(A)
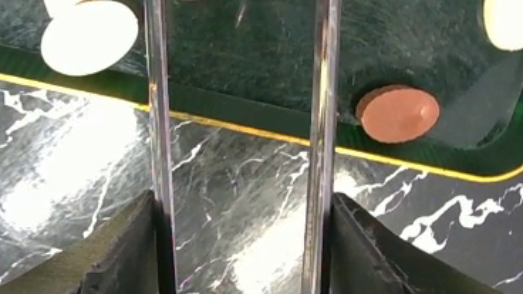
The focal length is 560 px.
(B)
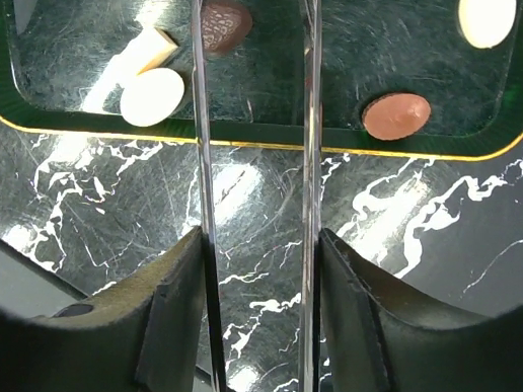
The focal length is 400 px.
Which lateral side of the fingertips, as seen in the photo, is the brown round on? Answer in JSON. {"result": "right"}
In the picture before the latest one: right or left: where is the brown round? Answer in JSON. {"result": "right"}
